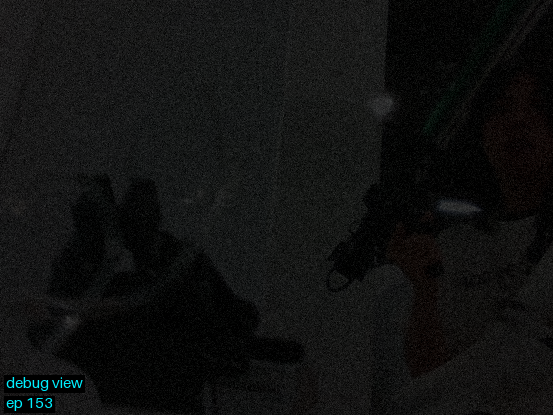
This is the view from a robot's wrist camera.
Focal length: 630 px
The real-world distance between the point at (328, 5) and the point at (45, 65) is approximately 5.2 ft.
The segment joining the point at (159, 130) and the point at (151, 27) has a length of 0.6 ft.
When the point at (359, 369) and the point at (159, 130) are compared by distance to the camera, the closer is the point at (159, 130).
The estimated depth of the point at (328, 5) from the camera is 7.7 ft.
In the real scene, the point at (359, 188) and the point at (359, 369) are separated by 1.9 ft, point to point.
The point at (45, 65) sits 3.1 ft from the camera.
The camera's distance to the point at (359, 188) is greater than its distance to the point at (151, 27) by 3.6 ft.
